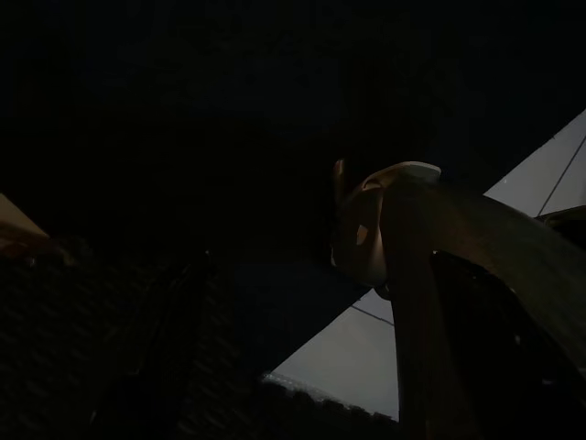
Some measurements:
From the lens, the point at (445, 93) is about 23.9 in away.
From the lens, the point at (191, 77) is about 21.3 in away.
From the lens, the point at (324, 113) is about 22.7 in away.
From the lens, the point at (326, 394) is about 25.7 in away.
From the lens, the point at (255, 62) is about 21.7 in away.
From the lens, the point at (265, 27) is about 21.6 in away.
